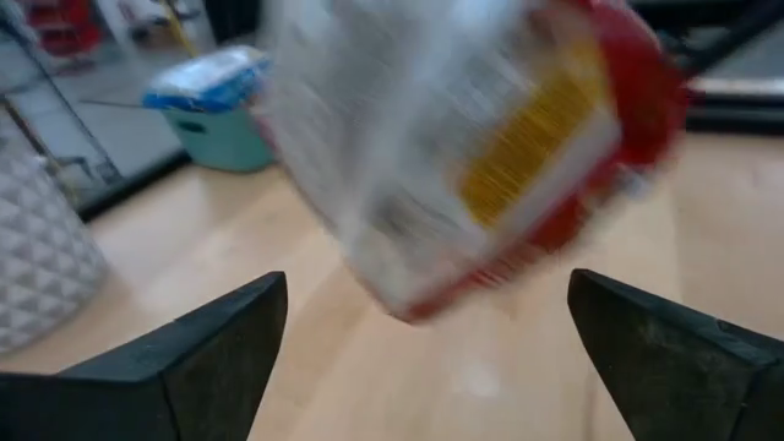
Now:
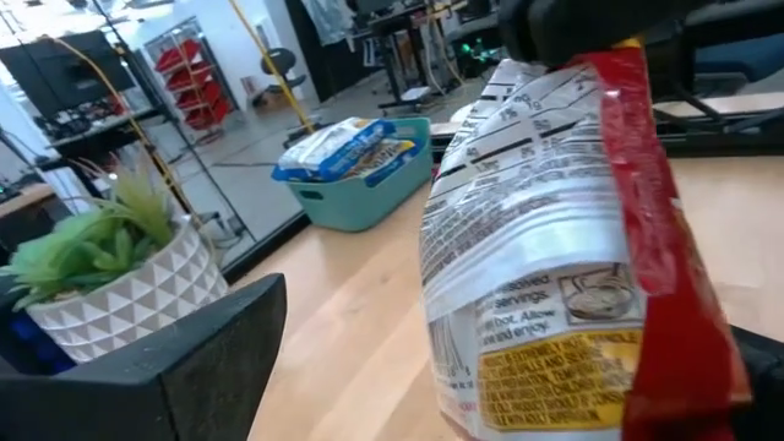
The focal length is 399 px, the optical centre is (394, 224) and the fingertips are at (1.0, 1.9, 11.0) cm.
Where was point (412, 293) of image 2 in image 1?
[299, 231]
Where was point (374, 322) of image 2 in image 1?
[256, 261]
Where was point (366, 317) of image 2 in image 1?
[248, 257]
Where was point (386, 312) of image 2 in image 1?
[269, 251]
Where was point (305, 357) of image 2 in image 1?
[175, 300]
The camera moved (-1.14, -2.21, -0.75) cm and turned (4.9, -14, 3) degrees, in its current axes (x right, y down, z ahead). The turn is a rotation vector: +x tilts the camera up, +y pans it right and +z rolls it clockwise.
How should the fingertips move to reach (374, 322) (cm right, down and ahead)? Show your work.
Match in image 1: (256, 261)
Lens distortion: small
Corrected for the turn = (256, 261) rotated by (-4.9, 14, -3) degrees = (360, 298)
Parallax in y = 298 - 322 = -24 px
Pixels from centre = 298 - 224 = 74 px
Depth = (focal length * move down - pixels from centre * move ahead) / parallax = (399 * (-2.21) - 74 * (-0.75)) / (-24) = (-881.79 - (-55.5)) / (-24) = -826.29 / (-24) = 34.4 cm
Right of the camera = (x - centre x) * depth / focal length = (374 - 394) * 34.4 / 399 = -1.7 cm
Down from the camera = (y - centre y) * depth / focal length = (322 - 224) * 34.4 / 399 = 8.4 cm
From the fingertips = (right, down, depth) - fingertips = (-1.7, 8.4, 34.4) - (1.0, 1.9, 11.0) = (-2.7, 6.5, 23.4) cm
Between the fingers? no
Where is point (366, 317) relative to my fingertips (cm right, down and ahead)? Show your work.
Match in image 1: (248, 257)
Lens distortion: small
Corrected for the turn = (248, 257) rotated by (-4.9, 14, -3) degrees = (353, 294)
Parallax in y = 294 - 317 = -23 px
Pixels from centre = 294 - 224 = 70 px
Depth = (focal length * move down - pixels from centre * move ahead) / parallax = (399 * (-2.21) - 70 * (-0.75)) / (-23) = (-881.79 - (-52.5)) / (-23) = -829.29 / (-23) = 36.1 cm
Right of the camera = (x - centre x) * depth / focal length = (366 - 394) * 36.1 / 399 = -2.5 cm
Down from the camera = (y - centre y) * depth / focal length = (317 - 224) * 36.1 / 399 = 8.4 cm
From the fingertips = (right, down, depth) - fingertips = (-2.5, 8.4, 36.1) - (1.0, 1.9, 11.0) = (-3.5, 6.5, 25.1) cm
Between the fingers? no
